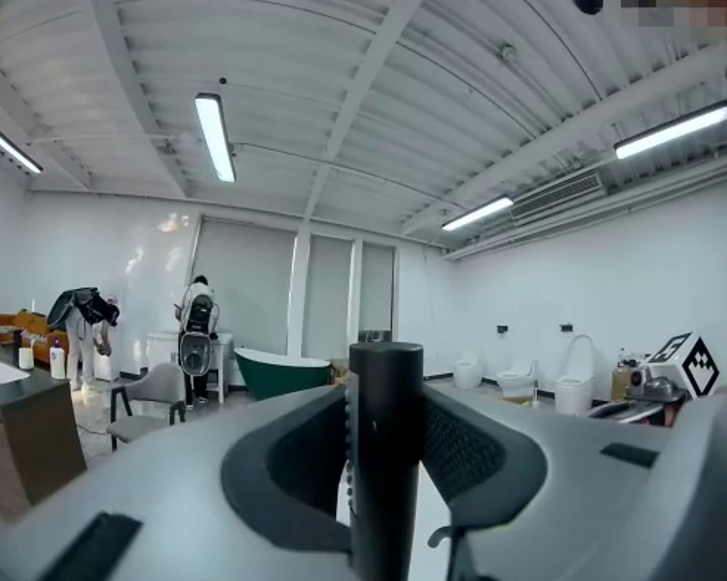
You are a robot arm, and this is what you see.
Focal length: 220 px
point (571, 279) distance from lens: 2.418 m.
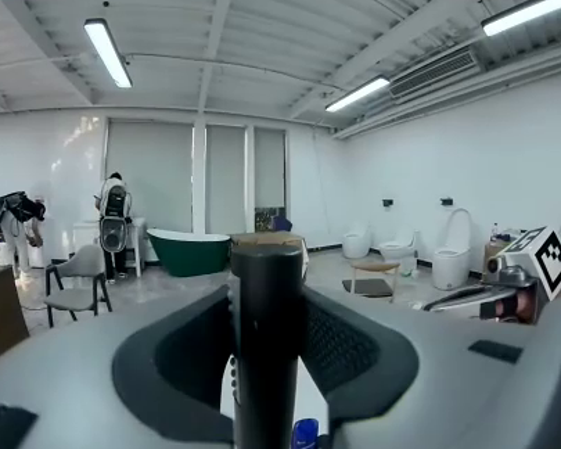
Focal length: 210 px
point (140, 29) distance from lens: 1.255 m.
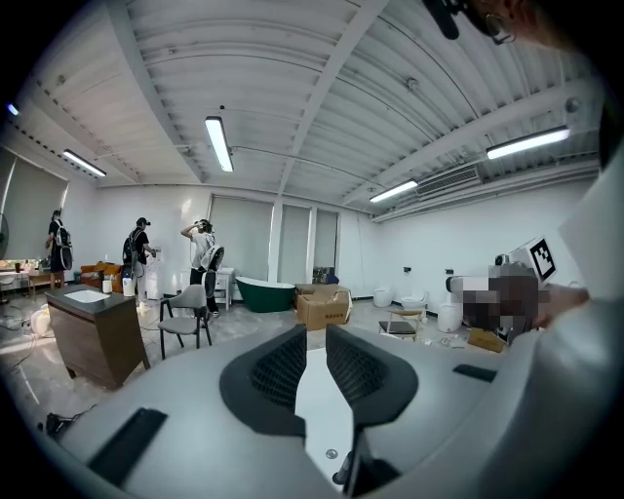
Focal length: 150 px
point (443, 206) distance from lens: 2.593 m.
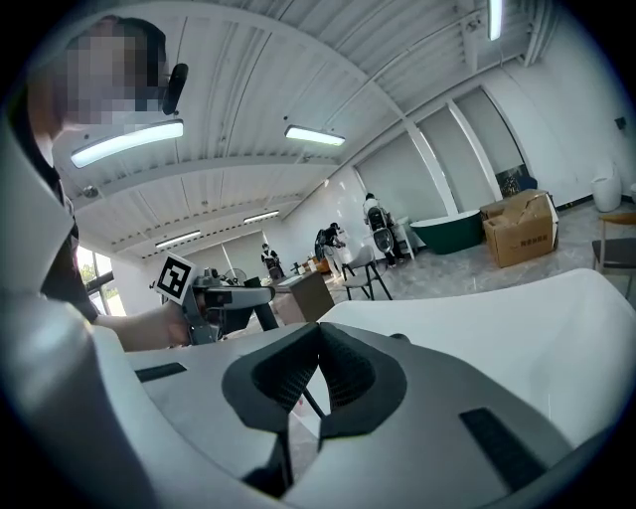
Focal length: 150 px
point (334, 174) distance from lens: 3.991 m.
